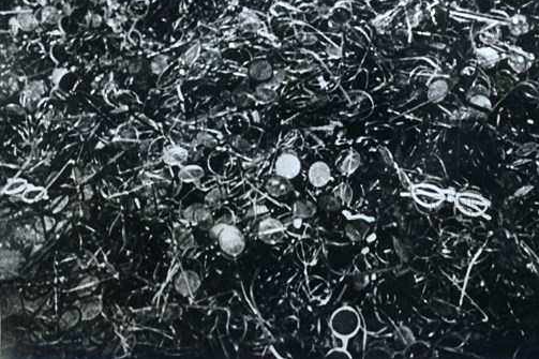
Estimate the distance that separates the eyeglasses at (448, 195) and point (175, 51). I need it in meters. 0.44
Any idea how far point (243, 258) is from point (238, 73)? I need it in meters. 0.26
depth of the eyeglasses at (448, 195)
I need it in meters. 1.45
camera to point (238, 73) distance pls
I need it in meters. 1.47
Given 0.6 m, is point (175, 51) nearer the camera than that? no
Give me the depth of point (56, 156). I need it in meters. 1.47
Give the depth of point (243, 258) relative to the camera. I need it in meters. 1.45
